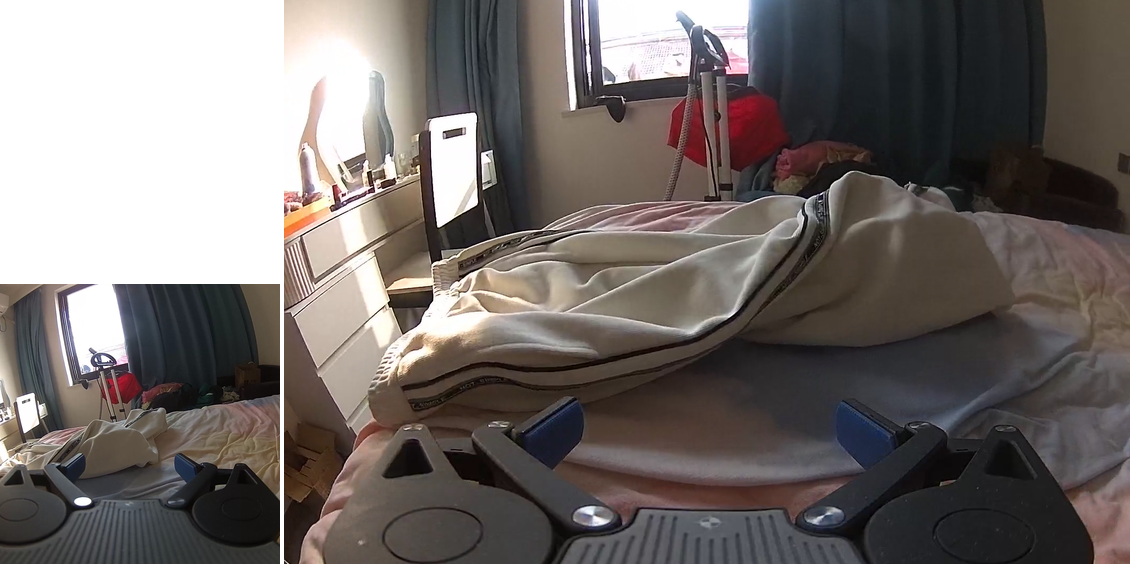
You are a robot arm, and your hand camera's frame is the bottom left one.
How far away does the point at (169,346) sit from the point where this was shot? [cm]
about 151.4 cm

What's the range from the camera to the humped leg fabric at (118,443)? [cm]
about 41.6 cm

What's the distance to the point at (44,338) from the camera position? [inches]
about 63.2 in

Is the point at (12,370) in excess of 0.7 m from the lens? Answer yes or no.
yes

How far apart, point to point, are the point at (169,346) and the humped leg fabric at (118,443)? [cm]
about 143.9 cm

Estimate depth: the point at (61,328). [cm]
about 160.8 cm

